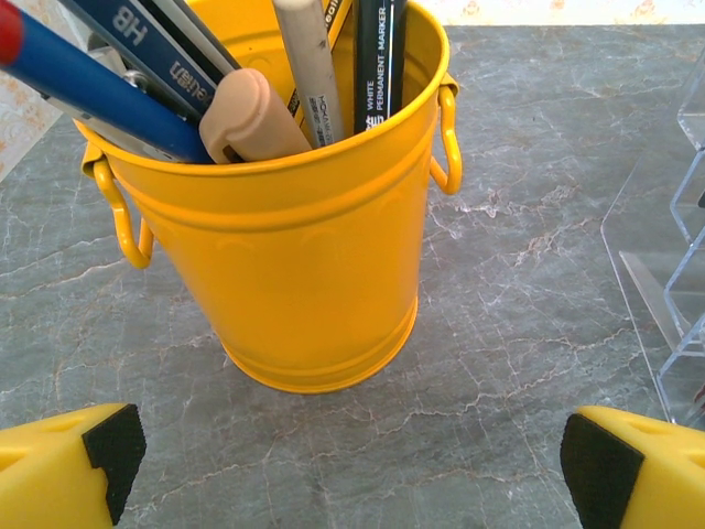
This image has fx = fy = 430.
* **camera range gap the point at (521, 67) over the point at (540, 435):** 6.1 inches
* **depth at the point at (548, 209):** 8.9 inches
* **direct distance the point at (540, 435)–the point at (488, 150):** 6.5 inches
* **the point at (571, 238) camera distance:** 8.4 inches
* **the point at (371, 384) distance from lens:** 6.8 inches
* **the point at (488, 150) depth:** 10.1 inches
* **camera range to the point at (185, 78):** 3.1 inches
